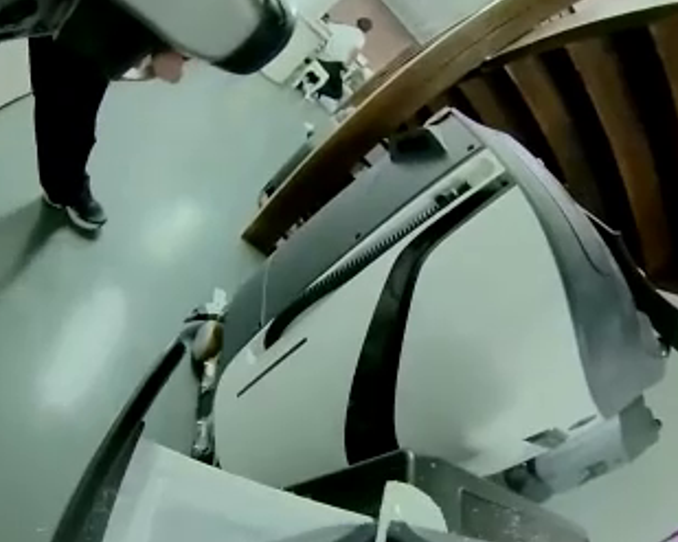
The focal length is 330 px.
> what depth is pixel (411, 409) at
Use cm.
~41.9 cm
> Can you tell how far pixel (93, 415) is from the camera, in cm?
~69.6 cm
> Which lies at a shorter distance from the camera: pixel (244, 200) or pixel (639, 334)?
pixel (639, 334)
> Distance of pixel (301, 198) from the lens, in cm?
~152.1 cm
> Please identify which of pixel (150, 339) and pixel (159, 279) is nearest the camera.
pixel (150, 339)
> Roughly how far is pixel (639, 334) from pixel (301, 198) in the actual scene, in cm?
~137.4 cm
